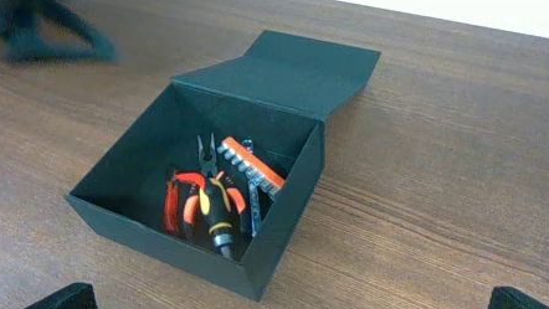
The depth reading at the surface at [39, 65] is 691 millimetres.
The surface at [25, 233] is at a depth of 471 millimetres.
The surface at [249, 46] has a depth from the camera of 666 millimetres.
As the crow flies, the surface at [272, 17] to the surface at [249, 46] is 90 millimetres.
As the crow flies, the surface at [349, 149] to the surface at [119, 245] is 290 millimetres.
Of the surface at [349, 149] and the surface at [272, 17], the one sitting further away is the surface at [272, 17].
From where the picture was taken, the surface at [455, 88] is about 555 millimetres away.
